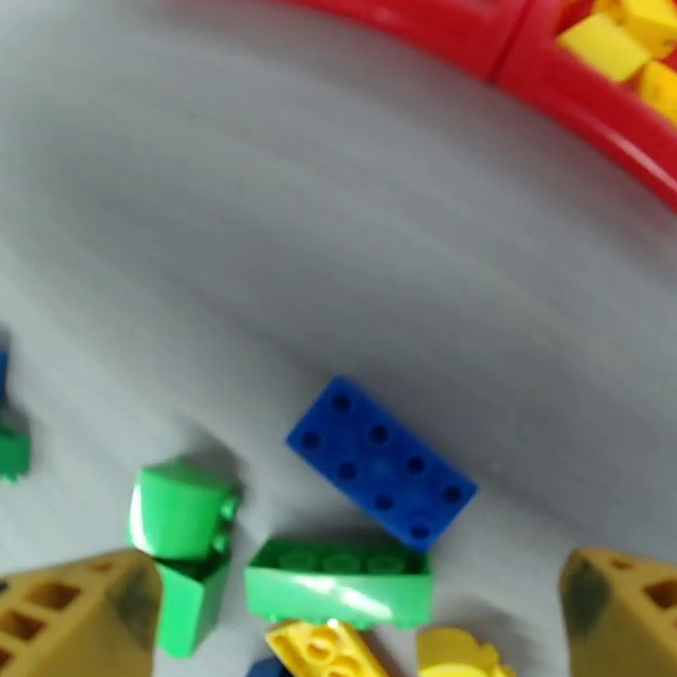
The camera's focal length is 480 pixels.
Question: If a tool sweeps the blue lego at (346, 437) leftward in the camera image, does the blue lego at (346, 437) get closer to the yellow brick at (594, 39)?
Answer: no

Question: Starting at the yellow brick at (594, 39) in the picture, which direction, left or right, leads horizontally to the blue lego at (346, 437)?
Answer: left

